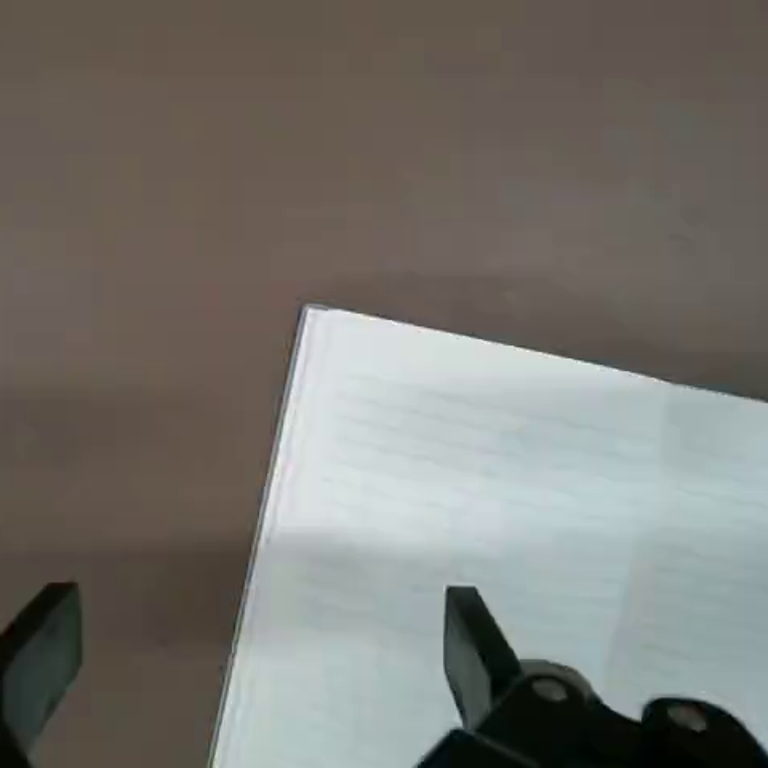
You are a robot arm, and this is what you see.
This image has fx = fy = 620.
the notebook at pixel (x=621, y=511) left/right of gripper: Right
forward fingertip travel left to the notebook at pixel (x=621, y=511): 8.3 cm
